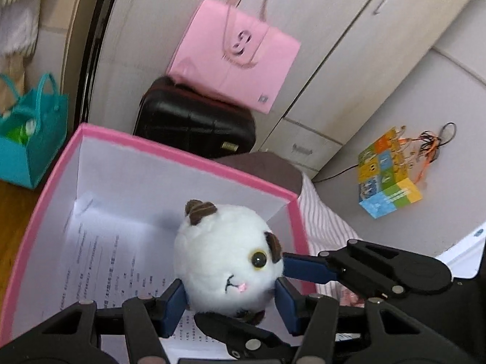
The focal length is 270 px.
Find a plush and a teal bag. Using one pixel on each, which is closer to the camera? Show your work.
Plush: at (226, 262), depth ≈ 13.5 cm
Teal bag: at (26, 135), depth ≈ 62.4 cm
Depths: 13.5 < 62.4
Closer to the camera: plush
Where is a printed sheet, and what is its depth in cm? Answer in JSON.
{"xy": [99, 259], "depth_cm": 23.5}
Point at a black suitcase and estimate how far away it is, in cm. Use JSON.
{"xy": [190, 117], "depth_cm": 69.9}
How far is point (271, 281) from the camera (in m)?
0.140
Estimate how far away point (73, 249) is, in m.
0.226
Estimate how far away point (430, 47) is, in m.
0.660
